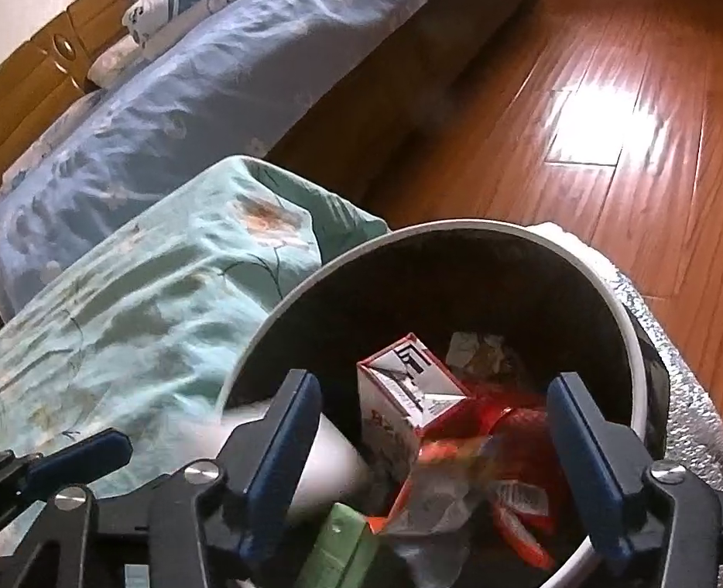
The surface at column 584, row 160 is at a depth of 87 centimetres.
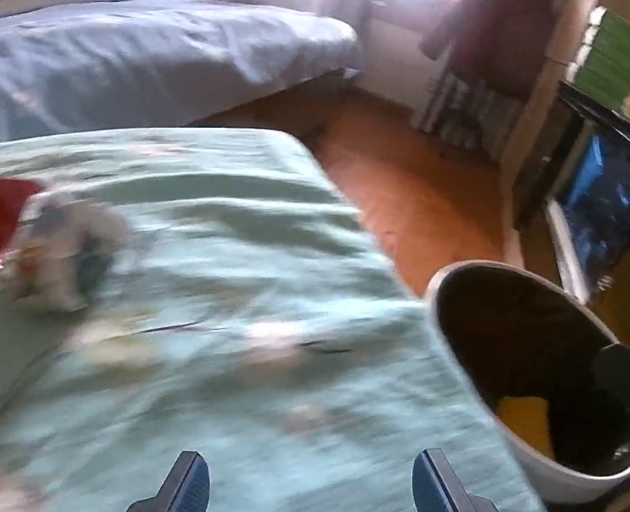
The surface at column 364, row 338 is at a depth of 21 centimetres.
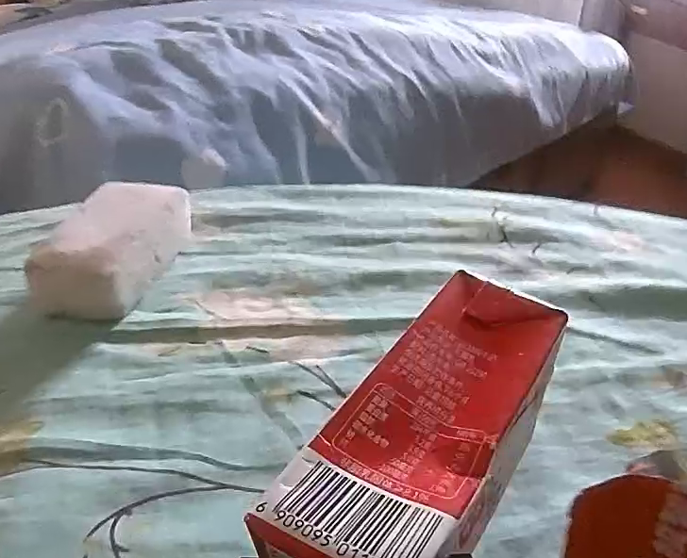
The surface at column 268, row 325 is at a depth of 23 centimetres.
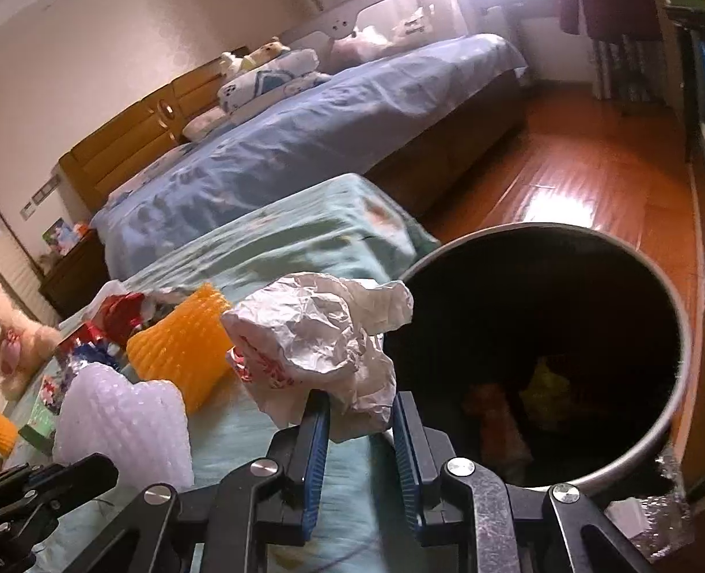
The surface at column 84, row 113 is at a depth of 173 centimetres.
